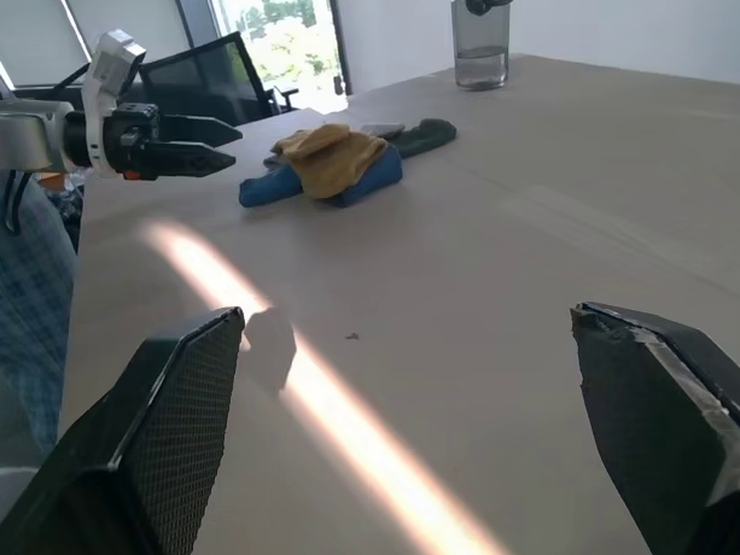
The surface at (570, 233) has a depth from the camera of 37 centimetres.
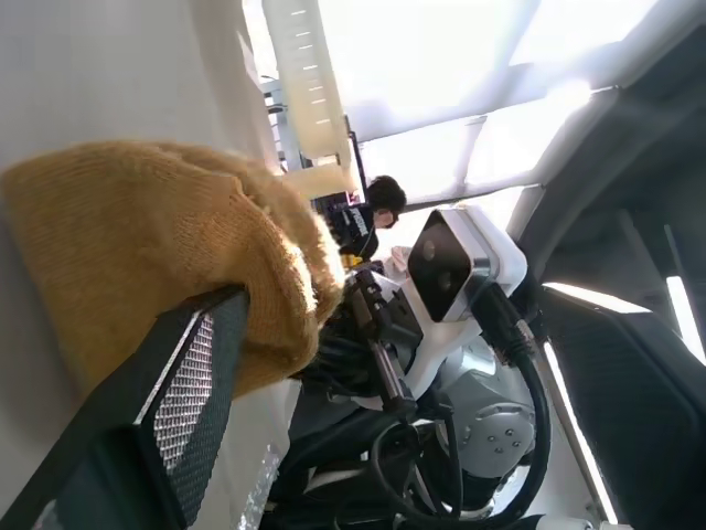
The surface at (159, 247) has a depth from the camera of 10 centimetres.
